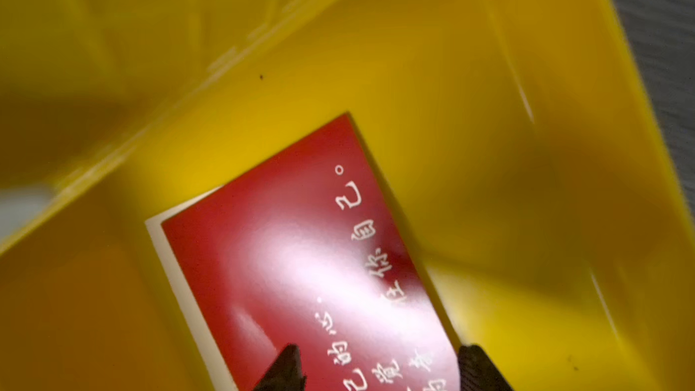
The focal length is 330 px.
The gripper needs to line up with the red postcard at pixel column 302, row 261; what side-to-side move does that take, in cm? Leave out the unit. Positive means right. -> -4
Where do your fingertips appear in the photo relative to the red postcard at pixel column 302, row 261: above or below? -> below
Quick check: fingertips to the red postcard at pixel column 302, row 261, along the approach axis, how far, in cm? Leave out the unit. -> 5
